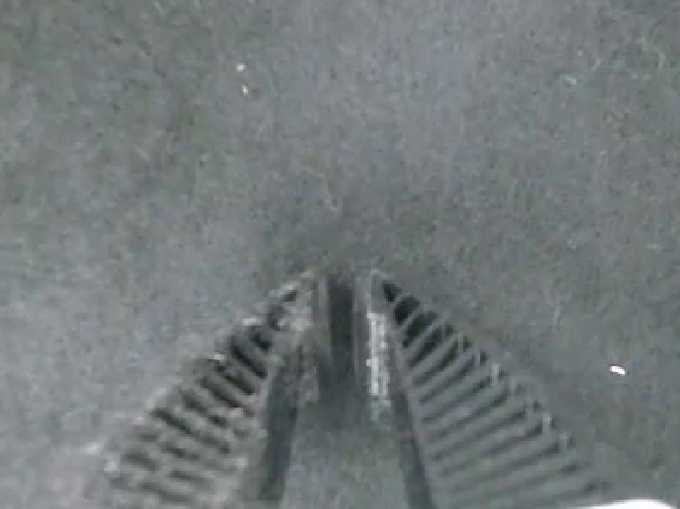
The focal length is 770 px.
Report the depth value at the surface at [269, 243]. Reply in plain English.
The surface at [269, 243] sits about 4.9 inches away.
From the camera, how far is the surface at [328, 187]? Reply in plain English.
Close to 4.9 inches.
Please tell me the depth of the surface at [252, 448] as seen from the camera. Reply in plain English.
Somewhere near 3.7 inches.
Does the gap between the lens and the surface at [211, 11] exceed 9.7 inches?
nope
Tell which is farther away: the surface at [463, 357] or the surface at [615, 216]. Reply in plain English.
The surface at [615, 216], I'd say.
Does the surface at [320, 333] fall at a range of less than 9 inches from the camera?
yep
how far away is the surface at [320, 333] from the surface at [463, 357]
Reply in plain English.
0.9 inches
